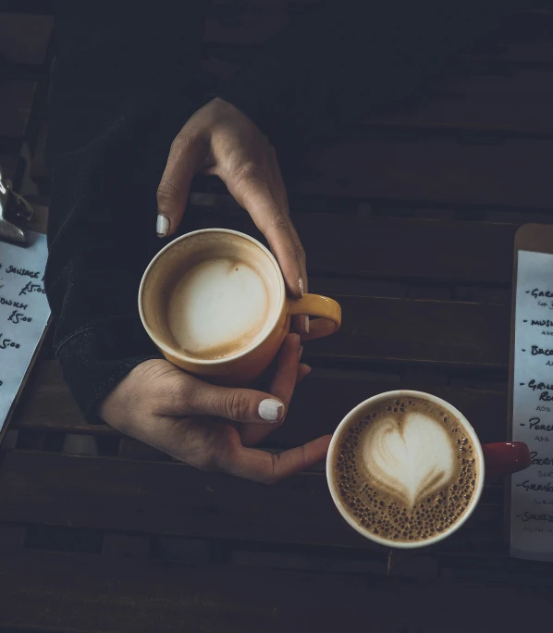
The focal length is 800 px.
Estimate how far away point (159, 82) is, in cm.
58.5
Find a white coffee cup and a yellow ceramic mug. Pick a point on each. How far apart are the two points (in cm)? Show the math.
White coffee cup: at (485, 461), depth ≈ 47.7 cm
Yellow ceramic mug: at (211, 256), depth ≈ 49.2 cm
Offset across the image ≈ 20.7 cm
Depth offset = 49.2 - 47.7 = 1.5 cm
Total distance = √(offset across the image² + depth offset²) = √(20.7² + 1.5²) = 20.8 cm
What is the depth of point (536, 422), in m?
0.54
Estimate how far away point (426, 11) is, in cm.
59.5
